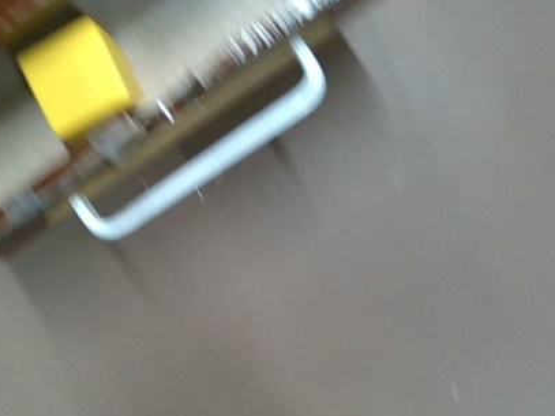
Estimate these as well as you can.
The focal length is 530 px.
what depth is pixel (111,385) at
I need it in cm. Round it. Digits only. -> 46
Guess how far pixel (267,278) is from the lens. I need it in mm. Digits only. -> 458
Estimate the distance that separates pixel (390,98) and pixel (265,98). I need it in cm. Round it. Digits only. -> 10
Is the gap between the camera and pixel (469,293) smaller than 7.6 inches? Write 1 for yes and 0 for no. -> 0
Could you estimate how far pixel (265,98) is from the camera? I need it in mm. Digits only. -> 460
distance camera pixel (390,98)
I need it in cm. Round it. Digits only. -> 46
